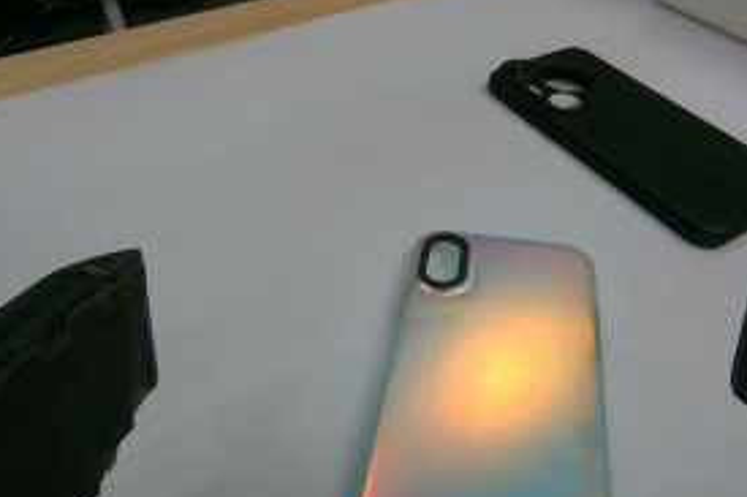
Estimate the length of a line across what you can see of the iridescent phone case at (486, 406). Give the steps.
Real size: about 7.3 cm
Edge pixels: (384, 406), (601, 406)
Apparent size = 601 - 384 = 217 px
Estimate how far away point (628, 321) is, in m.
0.234
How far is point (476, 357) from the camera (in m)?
0.209
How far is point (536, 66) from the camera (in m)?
0.350
